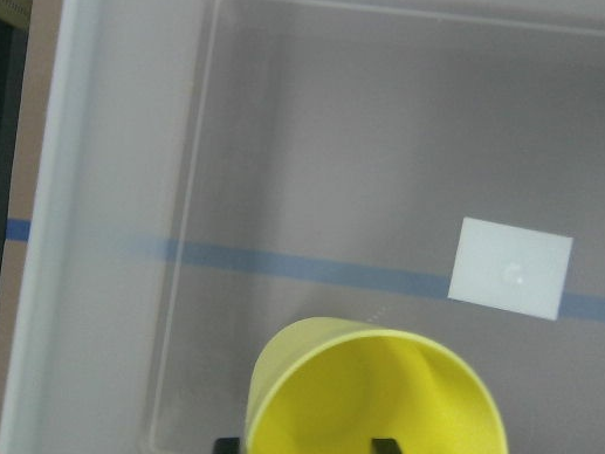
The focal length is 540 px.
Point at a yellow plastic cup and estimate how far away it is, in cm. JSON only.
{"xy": [377, 389], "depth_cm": 22.1}
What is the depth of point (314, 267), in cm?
23.8
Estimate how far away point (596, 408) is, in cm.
22.4
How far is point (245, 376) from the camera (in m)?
0.240
